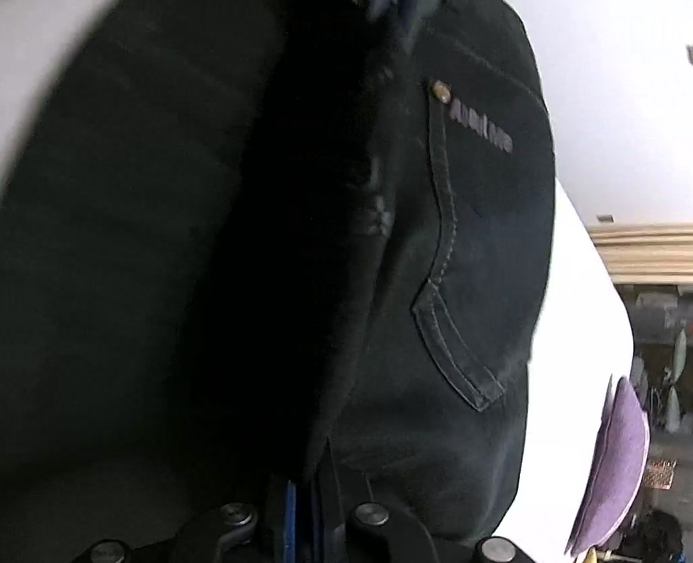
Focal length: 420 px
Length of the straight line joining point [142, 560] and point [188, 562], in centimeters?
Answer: approx. 1.3 cm
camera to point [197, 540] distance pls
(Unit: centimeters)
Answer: approx. 6.3 cm
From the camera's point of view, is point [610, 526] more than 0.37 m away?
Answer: yep
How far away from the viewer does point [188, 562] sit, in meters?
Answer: approx. 0.056 m
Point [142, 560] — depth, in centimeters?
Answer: approx. 5.9 cm
